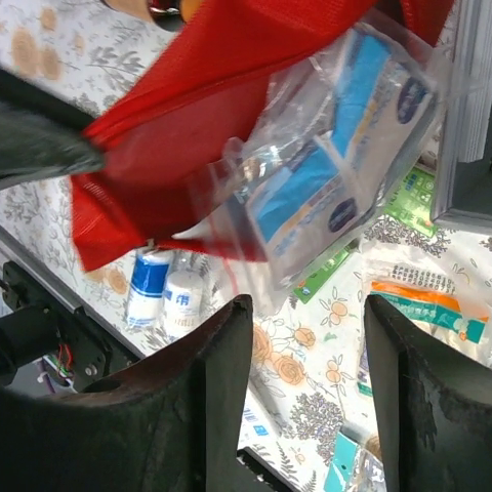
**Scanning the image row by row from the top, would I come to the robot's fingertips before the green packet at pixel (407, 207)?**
nope

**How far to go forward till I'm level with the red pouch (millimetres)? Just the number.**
42

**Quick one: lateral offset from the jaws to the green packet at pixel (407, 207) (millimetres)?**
right by 59

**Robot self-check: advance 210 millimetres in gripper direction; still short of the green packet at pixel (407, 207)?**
nope

